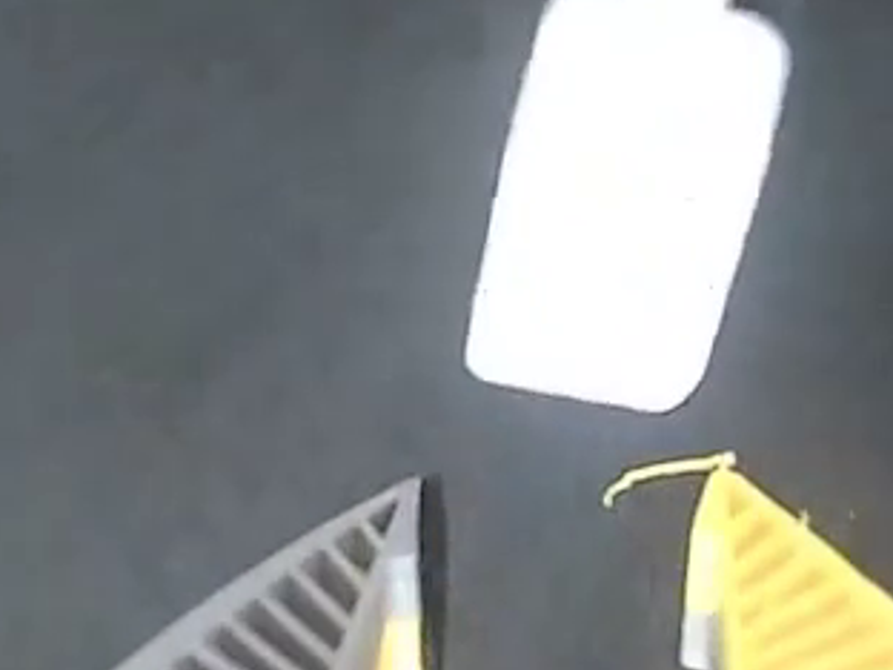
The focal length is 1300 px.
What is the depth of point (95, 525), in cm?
20.4
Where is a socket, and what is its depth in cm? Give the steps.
Position in the image: (628, 204)
Endpoints: (509, 141), (757, 200)
Span in pixels = sqrt((757 - 509)^2 + (200 - 141)^2) = 255 px
Physical span: about 3.5 cm
Depth = focal length * physical span / span in pixels = 1300 * 3.5 / 255 = 17.8 cm
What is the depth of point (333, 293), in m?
0.19
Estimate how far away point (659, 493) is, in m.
0.20
